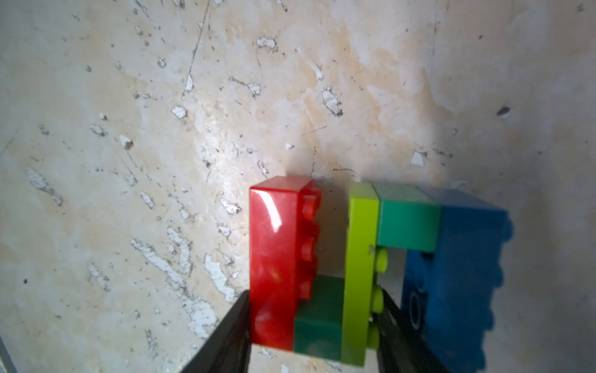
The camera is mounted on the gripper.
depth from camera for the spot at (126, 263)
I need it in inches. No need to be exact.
5 in.

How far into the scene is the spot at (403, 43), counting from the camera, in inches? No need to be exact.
4 in.

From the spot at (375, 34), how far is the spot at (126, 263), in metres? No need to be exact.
0.19 m.

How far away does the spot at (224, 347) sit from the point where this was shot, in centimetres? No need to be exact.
6 cm.

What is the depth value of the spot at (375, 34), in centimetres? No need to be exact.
10 cm.

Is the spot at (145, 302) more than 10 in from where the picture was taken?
No.

